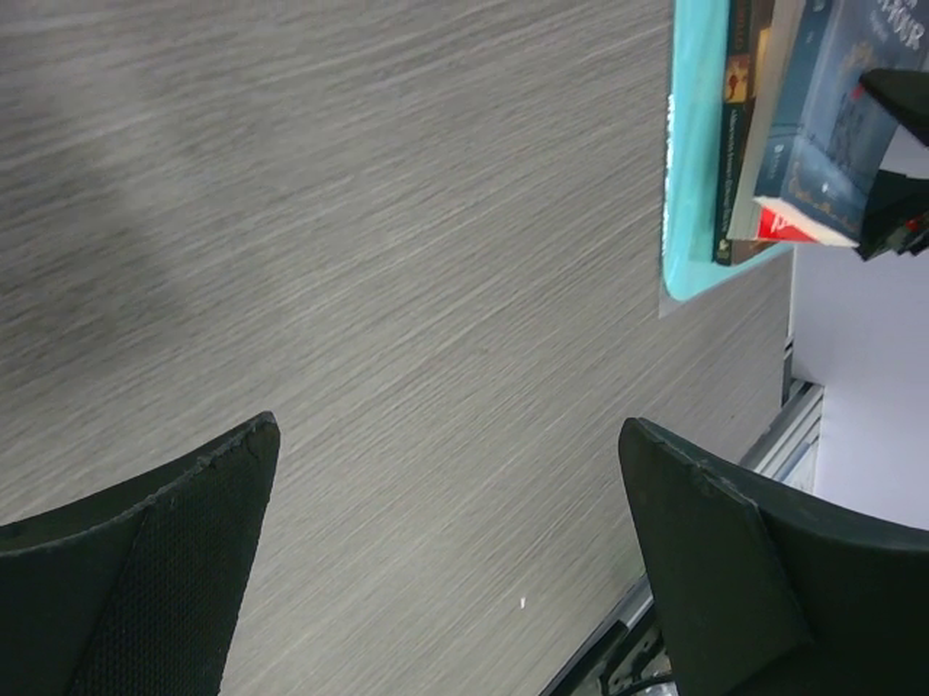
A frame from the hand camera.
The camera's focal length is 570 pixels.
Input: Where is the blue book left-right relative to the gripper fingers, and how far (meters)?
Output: right 0.225 m
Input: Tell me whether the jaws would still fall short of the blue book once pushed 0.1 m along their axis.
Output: yes
